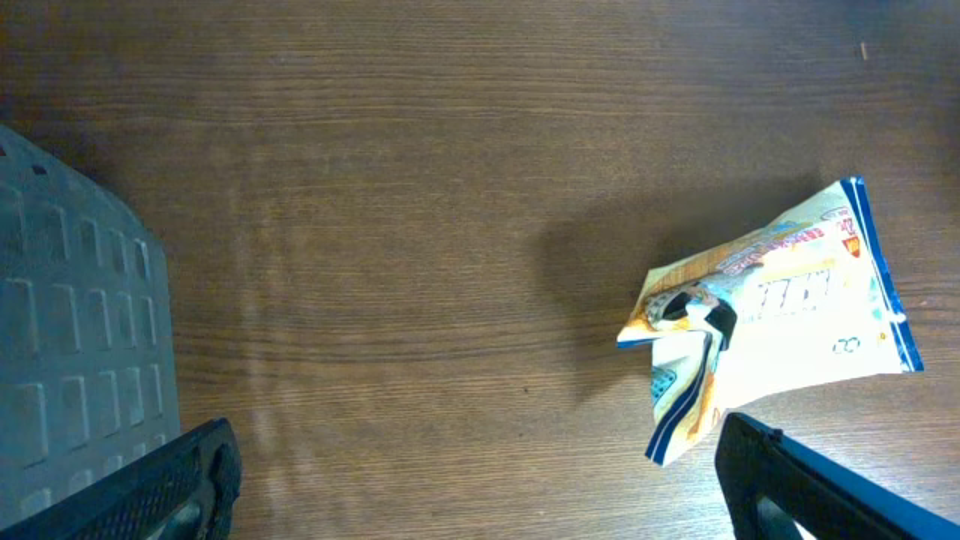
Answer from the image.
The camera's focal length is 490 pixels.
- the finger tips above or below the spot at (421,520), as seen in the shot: above
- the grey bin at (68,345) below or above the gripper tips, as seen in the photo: above
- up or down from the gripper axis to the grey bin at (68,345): down
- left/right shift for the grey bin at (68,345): 175 mm to the left
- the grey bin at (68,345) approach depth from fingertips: 99 mm
